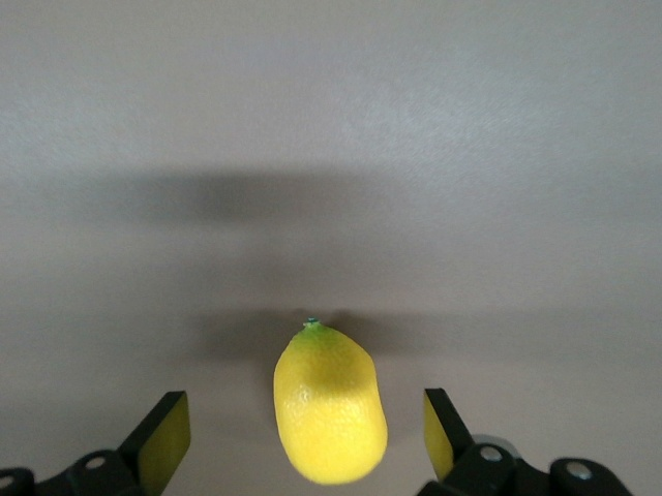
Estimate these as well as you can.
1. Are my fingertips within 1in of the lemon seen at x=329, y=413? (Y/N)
N
